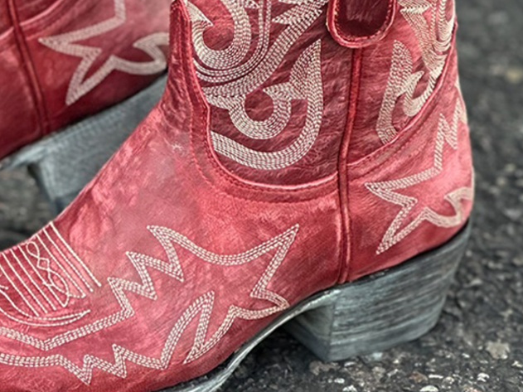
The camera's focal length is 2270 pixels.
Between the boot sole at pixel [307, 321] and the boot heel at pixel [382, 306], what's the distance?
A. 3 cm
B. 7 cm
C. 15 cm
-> A
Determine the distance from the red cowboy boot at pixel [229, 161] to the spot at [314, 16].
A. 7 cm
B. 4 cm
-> A
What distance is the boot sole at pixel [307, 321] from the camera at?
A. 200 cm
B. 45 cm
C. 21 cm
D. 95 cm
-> D
